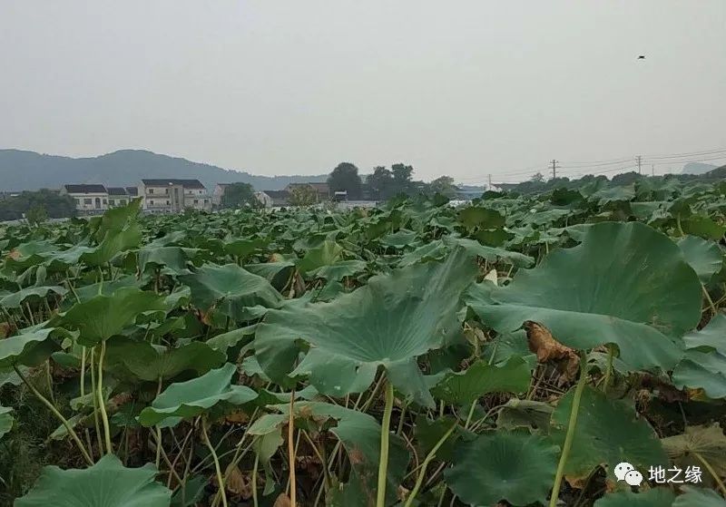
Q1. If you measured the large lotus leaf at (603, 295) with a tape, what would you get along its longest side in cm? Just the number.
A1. 56

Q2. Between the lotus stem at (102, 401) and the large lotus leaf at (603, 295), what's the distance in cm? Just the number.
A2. 151

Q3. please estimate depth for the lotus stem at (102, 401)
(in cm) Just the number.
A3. 273

